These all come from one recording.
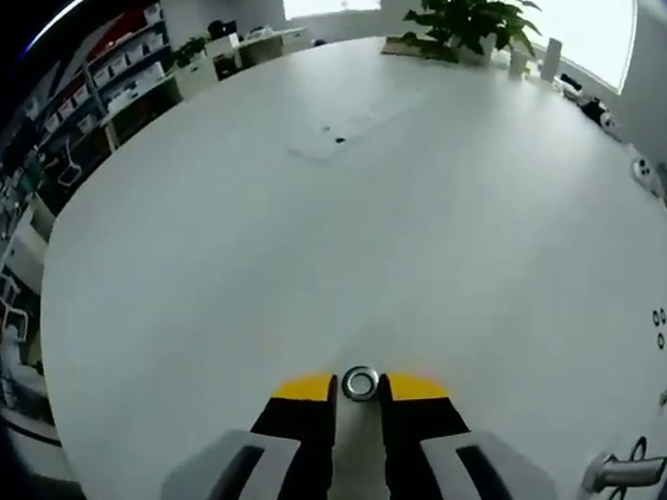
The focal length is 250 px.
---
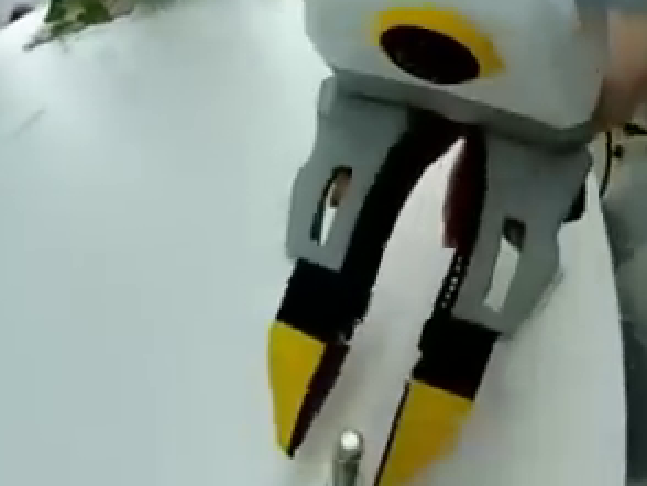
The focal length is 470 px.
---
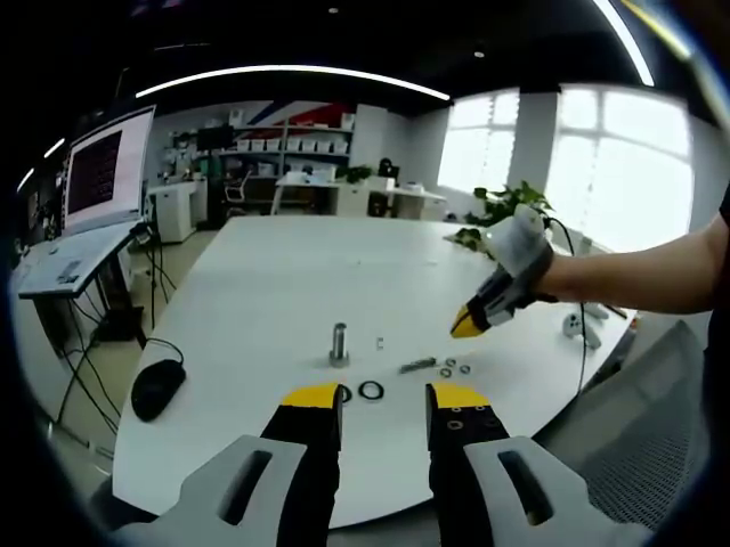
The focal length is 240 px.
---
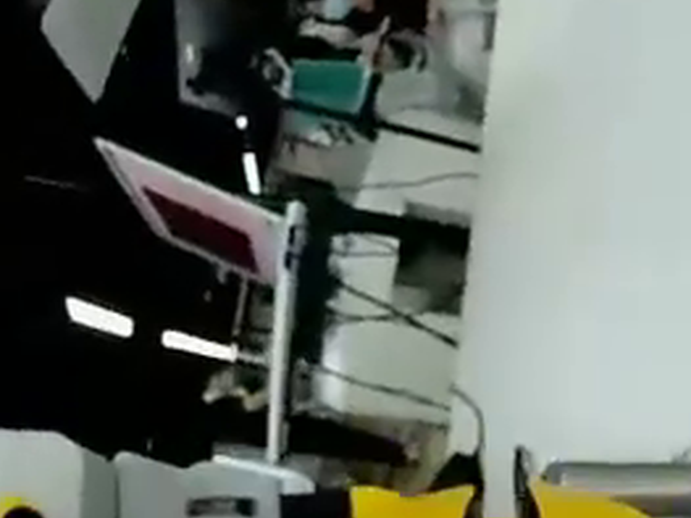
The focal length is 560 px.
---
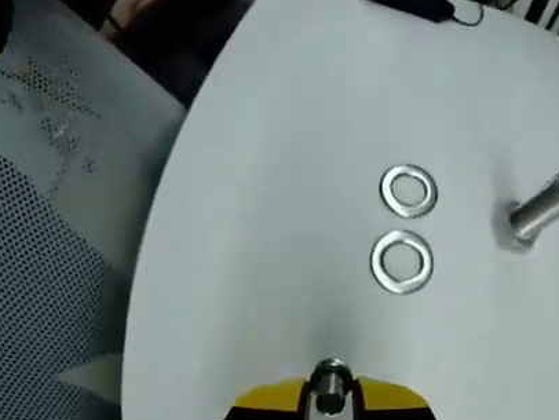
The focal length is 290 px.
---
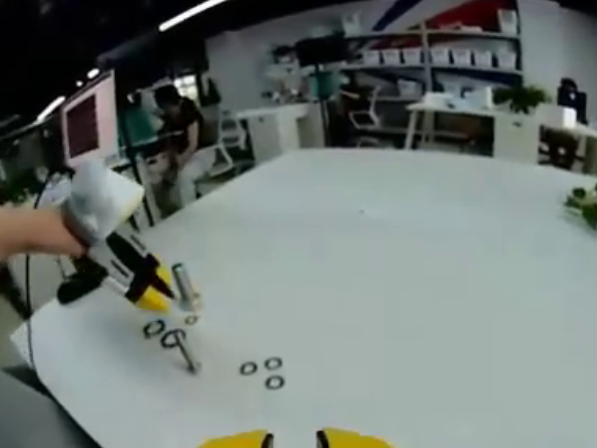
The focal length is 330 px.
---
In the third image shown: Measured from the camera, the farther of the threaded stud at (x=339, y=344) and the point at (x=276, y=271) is the point at (x=276, y=271).
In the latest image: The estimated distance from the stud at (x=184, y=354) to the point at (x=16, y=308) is 289 centimeters.
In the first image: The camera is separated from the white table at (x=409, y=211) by 18 centimeters.
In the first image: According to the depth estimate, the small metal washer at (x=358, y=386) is 12 centimeters from the camera.
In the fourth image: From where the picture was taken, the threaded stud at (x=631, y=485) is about 14 centimeters away.
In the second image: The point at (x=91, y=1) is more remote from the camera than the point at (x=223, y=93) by 20 centimeters.
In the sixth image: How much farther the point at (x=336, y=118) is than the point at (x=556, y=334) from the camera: 395 centimeters.
